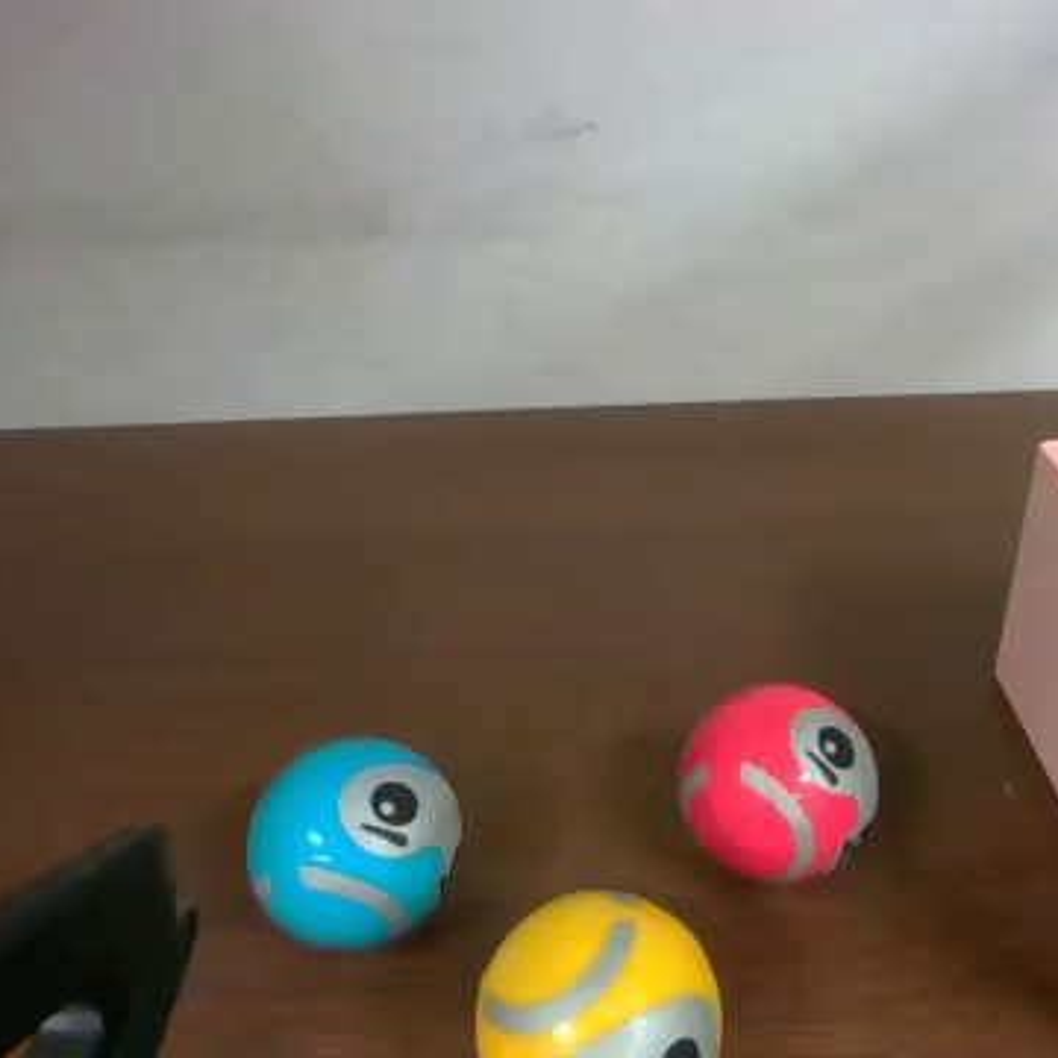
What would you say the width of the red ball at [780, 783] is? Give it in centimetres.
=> 5.7 centimetres
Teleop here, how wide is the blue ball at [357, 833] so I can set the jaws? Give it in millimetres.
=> 54 millimetres
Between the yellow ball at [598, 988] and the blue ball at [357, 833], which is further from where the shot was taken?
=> The blue ball
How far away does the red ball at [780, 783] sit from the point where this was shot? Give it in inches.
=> 10.5 inches
